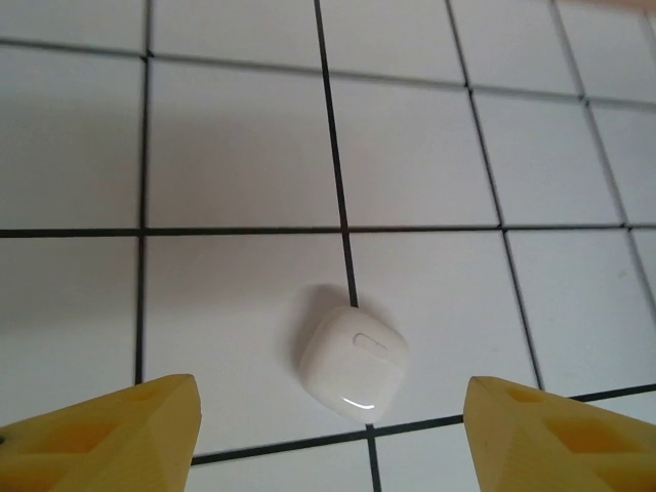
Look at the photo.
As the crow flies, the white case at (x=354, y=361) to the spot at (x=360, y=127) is 13 cm.
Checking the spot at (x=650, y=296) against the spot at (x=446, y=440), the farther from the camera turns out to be the spot at (x=650, y=296).
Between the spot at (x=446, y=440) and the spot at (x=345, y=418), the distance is 5 cm.
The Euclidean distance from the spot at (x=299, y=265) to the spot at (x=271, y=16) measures 16 cm.
